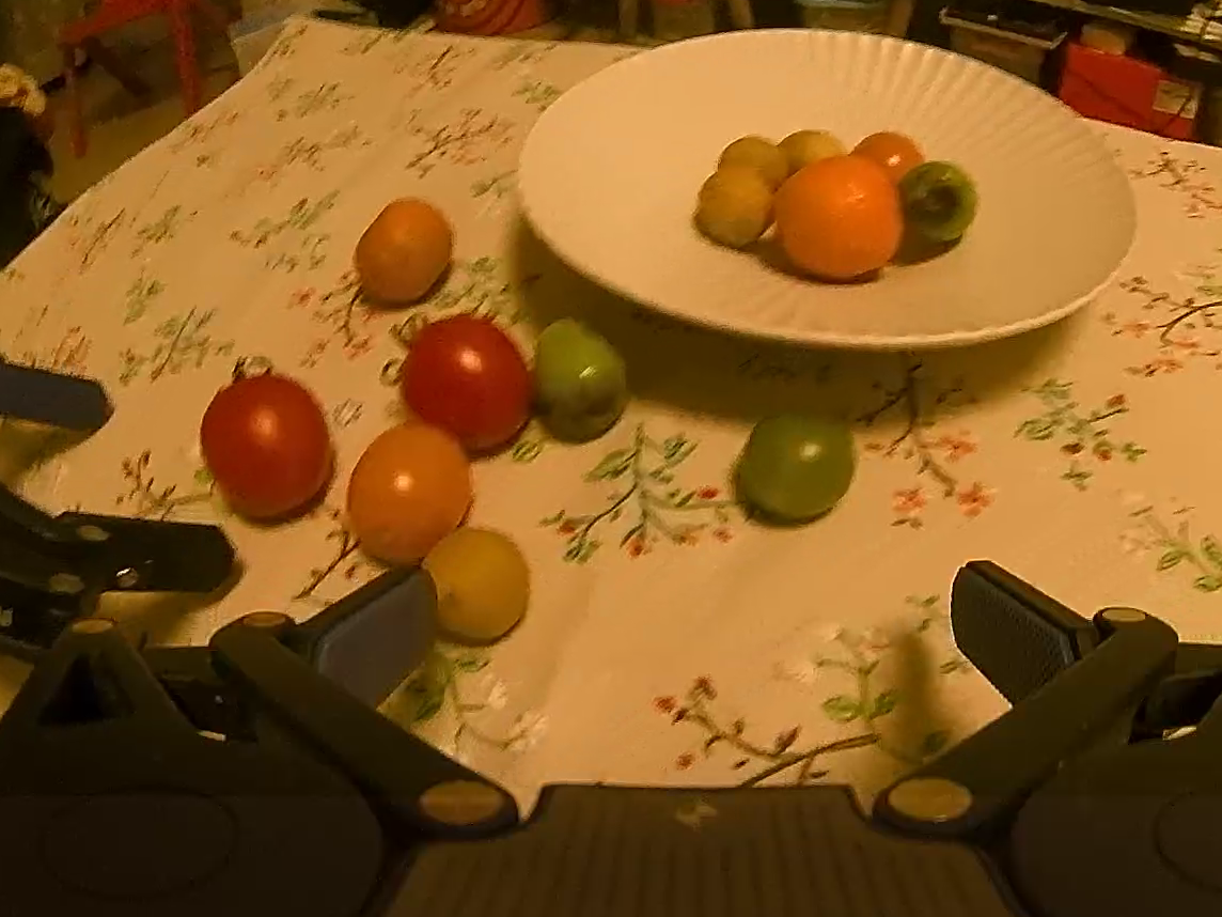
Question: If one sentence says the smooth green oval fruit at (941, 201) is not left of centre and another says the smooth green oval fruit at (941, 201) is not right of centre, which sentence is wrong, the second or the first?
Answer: the second

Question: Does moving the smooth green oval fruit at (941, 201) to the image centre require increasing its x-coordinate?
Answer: no

